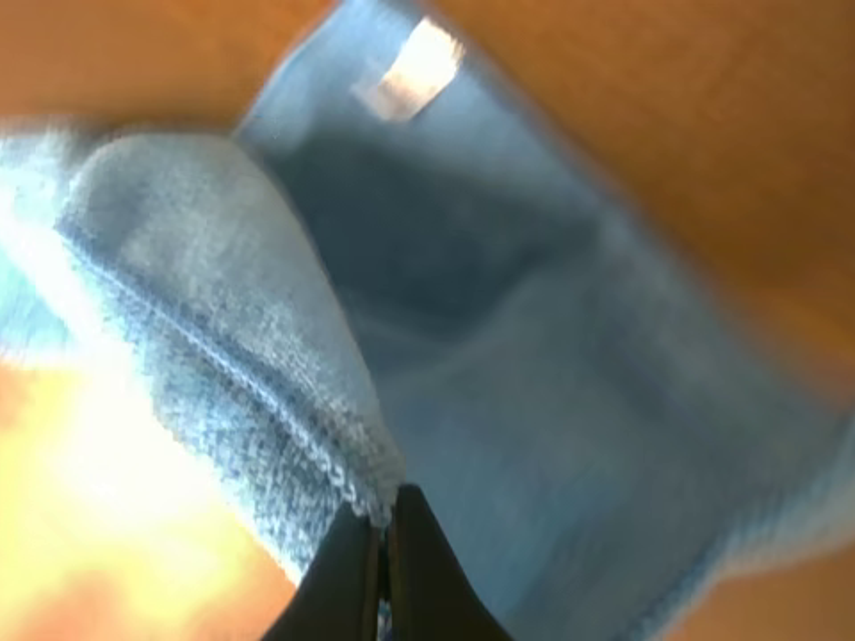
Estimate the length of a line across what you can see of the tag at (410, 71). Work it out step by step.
Actual size ~ 2.2 cm
Edges: (394, 60), (439, 92)
Size in the image = sqrt((439 - 394)**2 + (92 - 60)**2) = 55 px
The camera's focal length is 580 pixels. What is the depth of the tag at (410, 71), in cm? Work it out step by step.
Depth = focal length * actual size / size in the image = 580 * 2.2 / 55 = 23.2 cm
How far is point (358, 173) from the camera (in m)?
0.238
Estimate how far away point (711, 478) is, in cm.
23.4
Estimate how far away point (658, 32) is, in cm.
21.9
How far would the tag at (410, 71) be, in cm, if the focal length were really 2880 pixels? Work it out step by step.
Depth = focal length * actual size / size in the image = 2880 * 2.2 / 55 = 115.2 cm
